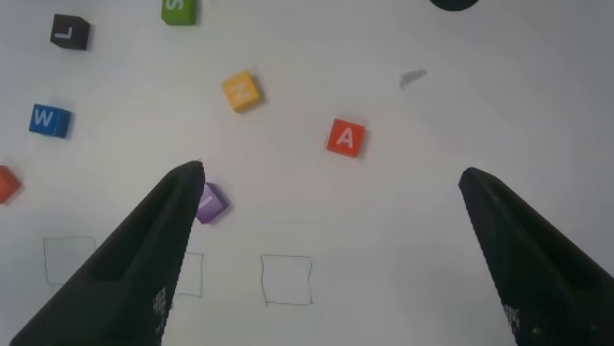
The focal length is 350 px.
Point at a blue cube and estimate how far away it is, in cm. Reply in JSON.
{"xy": [50, 120], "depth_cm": 35.4}
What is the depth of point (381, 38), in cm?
34.6
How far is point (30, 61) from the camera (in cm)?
37.5
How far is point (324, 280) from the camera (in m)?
0.341
